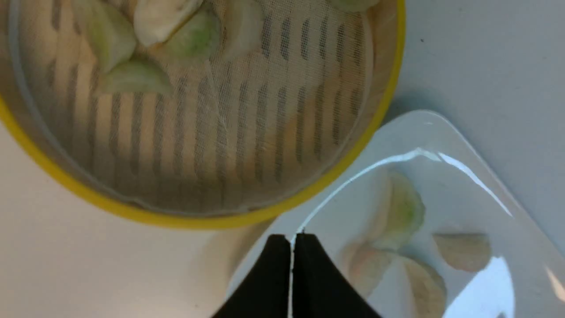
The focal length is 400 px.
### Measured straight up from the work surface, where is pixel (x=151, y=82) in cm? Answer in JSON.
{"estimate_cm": 3.4}

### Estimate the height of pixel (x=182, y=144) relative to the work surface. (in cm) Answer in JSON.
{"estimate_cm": 3.0}

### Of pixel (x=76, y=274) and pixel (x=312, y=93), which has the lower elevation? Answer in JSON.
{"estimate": "pixel (x=76, y=274)"}

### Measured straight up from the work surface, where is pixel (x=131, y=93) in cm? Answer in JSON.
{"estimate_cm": 3.5}

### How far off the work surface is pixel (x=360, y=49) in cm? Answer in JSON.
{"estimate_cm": 3.3}

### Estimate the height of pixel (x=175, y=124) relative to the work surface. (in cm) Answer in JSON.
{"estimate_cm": 3.1}

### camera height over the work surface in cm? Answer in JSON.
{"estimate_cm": 30.6}

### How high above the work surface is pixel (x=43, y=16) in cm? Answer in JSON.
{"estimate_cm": 3.6}

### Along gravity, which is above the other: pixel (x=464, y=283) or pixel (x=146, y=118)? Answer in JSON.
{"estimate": "pixel (x=146, y=118)"}

